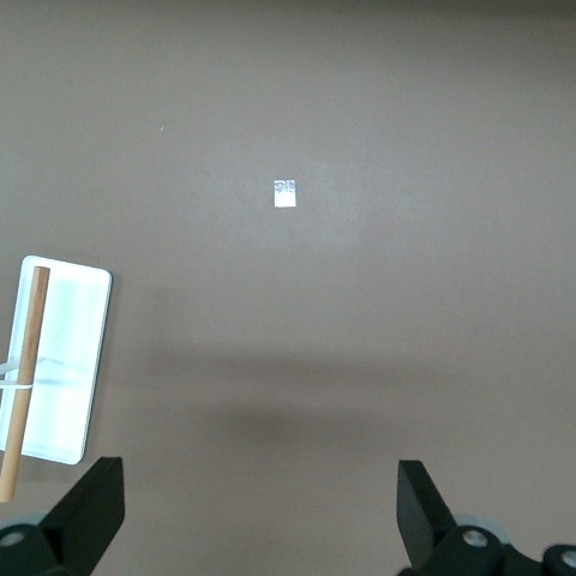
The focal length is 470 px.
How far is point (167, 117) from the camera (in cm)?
53.7
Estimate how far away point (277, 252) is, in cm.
54.2
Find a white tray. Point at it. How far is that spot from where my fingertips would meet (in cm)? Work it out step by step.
Where the fingertips would meet: at (262, 469), depth ≈ 16.4 cm
White tray: at (78, 288), depth ≈ 54.6 cm
Forward = object depth - fingertip depth = 54.6 - 16.4 = 38.2 cm
Right of the fingertips ≈ -24.1 cm
Down from the fingertips ≈ -6.8 cm
Distance = √(forward² + right² + down²) = √(38.2² + (-24.1)² + (-6.8)²) = 45.7 cm
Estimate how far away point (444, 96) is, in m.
0.528
